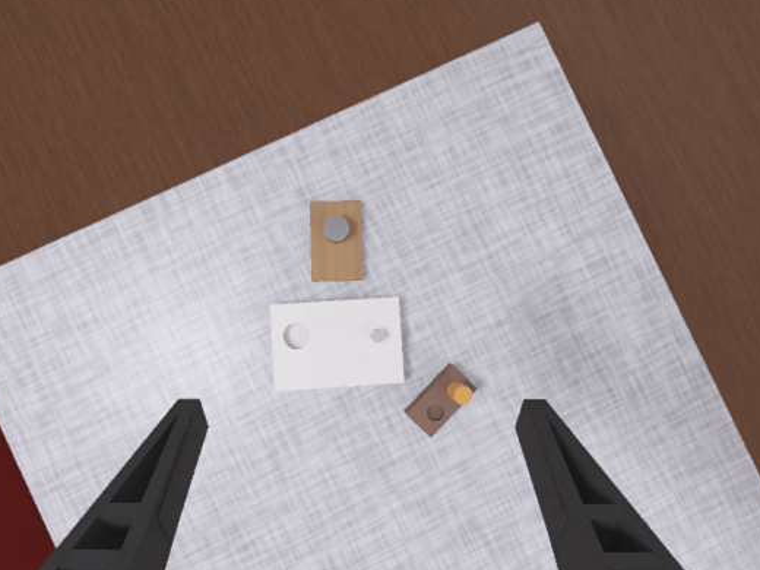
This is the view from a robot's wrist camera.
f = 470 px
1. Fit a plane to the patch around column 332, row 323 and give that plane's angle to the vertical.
90°
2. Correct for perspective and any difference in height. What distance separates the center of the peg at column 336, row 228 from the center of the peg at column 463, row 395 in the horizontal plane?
17.9 cm
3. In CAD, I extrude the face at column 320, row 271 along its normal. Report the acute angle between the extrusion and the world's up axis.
0°
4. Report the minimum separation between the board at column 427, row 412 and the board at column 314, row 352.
2.1 cm
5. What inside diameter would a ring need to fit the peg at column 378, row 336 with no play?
1.2 cm
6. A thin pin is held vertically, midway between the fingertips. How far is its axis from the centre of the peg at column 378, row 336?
2.6 cm
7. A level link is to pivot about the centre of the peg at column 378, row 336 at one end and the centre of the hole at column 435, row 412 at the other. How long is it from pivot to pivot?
8.6 cm
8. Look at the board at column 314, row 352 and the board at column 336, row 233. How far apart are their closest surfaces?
1.7 cm
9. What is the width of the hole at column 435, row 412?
1.5 cm
